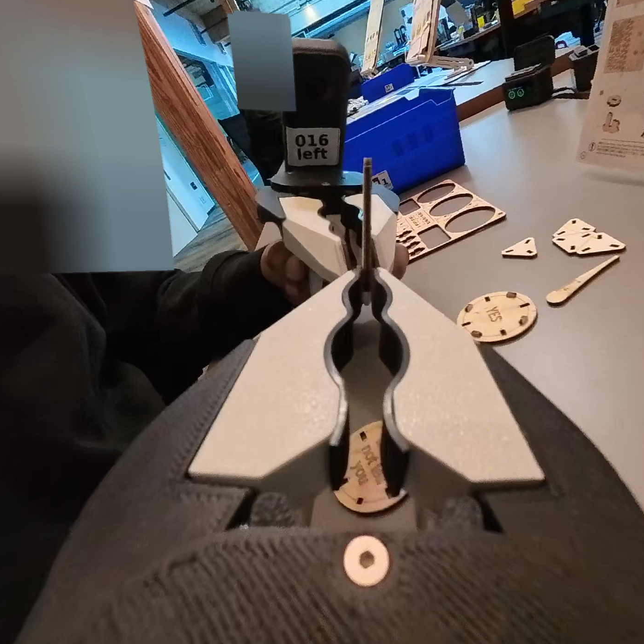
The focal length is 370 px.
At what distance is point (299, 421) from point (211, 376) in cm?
2.5

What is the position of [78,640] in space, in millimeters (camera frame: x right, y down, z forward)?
(-28, 37, 49)

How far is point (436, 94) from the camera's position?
55.5 centimetres

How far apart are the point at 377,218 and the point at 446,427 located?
0.154m

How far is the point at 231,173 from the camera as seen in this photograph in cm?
192.6

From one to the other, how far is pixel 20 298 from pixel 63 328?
3.1 centimetres

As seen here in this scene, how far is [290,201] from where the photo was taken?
232 mm

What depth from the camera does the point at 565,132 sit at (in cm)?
43.9

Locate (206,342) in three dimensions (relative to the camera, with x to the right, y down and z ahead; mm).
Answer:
(-112, 19, 392)

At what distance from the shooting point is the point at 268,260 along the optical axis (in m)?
0.296

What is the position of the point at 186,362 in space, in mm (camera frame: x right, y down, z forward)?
(-135, 40, 405)

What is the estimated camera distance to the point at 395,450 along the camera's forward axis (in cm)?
7.2

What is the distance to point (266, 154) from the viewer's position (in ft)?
7.413

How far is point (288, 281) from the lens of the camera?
29.0 cm

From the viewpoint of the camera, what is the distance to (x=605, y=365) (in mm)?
179

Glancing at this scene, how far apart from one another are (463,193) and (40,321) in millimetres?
425

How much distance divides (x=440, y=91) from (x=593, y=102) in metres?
0.273
